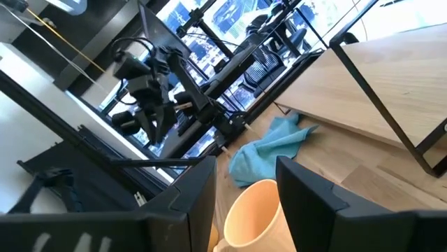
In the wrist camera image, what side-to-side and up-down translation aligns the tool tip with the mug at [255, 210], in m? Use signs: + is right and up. +0.025, -0.147
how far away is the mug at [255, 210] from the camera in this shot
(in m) 0.290
